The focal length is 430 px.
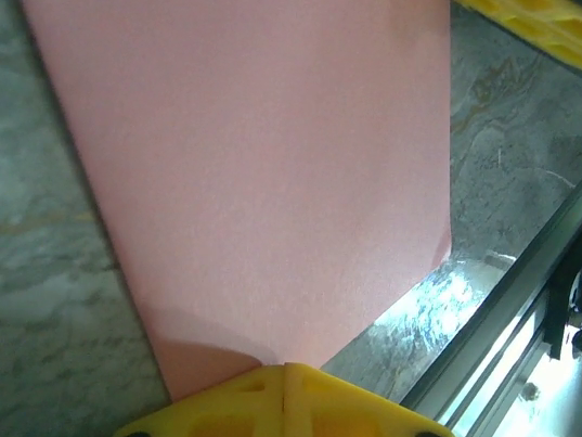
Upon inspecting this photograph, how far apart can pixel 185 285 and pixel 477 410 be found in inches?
7.60

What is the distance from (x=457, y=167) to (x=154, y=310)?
10.0 cm

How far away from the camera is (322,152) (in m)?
0.087

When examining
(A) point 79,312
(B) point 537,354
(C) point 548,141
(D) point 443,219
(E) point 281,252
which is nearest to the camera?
(A) point 79,312

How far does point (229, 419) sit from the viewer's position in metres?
0.070

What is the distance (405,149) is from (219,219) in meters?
0.056

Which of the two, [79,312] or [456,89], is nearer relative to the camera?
[79,312]

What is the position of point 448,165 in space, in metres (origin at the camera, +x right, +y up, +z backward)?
(0.045, 0.015, -0.125)

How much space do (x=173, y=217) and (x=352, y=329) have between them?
0.062 m

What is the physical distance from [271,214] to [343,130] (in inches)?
0.96

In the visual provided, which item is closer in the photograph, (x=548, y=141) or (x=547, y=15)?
(x=547, y=15)

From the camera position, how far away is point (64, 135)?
5.3cm

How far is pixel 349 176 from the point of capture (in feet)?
0.311

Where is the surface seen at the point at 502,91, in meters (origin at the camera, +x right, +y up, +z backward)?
(0.068, 0.041, -0.139)

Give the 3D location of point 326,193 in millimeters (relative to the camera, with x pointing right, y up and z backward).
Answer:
(7, 5, -91)

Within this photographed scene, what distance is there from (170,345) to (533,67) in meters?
0.152

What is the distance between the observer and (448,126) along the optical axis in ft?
0.393

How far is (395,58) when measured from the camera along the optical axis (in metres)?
0.096

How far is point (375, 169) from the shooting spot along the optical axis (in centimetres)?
10.1

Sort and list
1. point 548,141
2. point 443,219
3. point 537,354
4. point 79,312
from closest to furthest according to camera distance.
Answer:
1. point 79,312
2. point 443,219
3. point 548,141
4. point 537,354

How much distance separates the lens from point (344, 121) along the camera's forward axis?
0.089 meters

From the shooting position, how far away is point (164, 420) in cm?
6.6

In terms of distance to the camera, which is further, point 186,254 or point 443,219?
point 443,219
